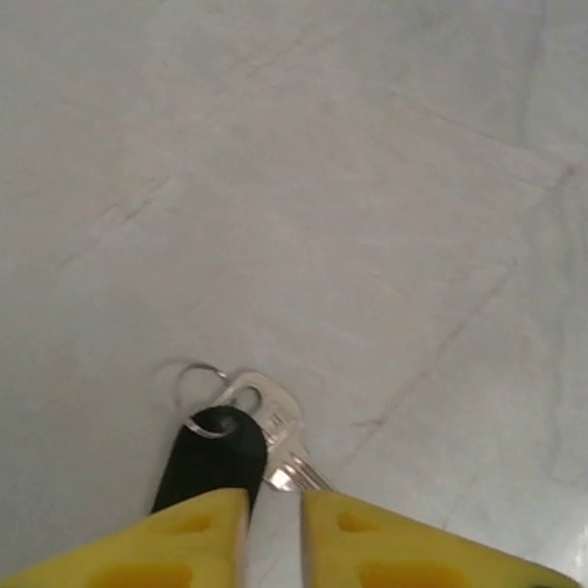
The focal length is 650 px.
Q: lateral delta fingertips to the key at 289,472
In centimetres, please. Tell me briefly.
A: 0.4 cm to the right to line up with the key at 289,472.
Q: How much reach is still needed along the approach axis to get level with the key at 289,472? In centimetres, please. Tell me briefly.
A: 5.0 cm in the pointing direction.
